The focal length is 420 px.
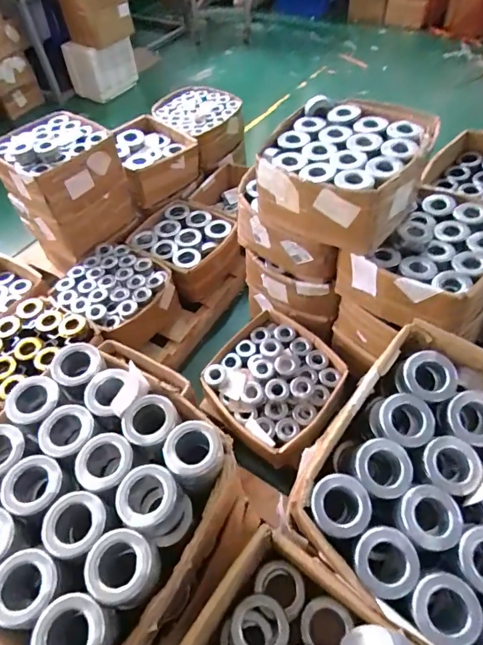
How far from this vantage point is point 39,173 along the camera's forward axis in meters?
1.319

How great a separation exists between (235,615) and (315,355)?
2.608ft

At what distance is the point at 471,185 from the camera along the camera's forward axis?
3.953ft

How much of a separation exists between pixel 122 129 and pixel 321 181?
1.263 metres

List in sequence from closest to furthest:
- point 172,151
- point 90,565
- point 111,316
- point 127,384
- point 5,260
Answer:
1. point 90,565
2. point 127,384
3. point 111,316
4. point 5,260
5. point 172,151

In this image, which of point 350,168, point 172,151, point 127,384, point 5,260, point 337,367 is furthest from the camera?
point 172,151

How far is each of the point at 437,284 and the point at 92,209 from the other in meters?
1.255

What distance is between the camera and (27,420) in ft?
1.813

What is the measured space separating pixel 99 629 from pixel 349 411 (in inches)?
14.72

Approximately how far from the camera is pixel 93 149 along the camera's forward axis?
55.19 inches

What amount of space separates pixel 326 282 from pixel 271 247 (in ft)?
0.585

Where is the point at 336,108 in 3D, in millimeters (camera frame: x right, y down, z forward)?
(251, -565, 1100)

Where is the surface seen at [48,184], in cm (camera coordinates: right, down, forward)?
(-60.5, -43.2, 130.4)

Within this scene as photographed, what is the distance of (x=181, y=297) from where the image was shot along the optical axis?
1.574 metres

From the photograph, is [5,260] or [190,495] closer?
[190,495]

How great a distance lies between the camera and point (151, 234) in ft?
5.410

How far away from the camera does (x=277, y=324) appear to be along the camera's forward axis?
4.336 ft

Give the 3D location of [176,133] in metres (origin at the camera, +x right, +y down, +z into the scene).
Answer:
(-0.301, -0.873, 1.926)

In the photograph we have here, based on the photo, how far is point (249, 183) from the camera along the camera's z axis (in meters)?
1.197

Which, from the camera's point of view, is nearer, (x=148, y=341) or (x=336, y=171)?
(x=336, y=171)

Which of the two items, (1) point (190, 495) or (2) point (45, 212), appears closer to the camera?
(1) point (190, 495)

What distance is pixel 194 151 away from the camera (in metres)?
1.809

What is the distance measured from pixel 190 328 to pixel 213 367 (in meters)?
0.373
